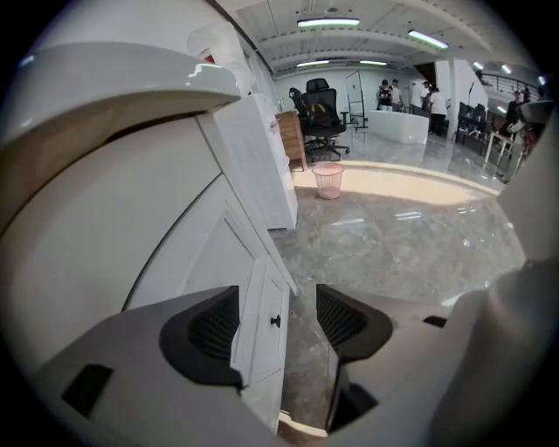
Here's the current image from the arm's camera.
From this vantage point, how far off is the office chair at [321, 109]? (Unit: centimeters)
152 cm
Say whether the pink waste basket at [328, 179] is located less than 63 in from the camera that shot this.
yes
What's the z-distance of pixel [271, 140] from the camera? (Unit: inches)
23 in
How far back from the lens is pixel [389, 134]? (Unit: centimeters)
214 cm
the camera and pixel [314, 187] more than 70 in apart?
no
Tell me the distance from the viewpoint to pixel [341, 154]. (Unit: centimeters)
185 cm
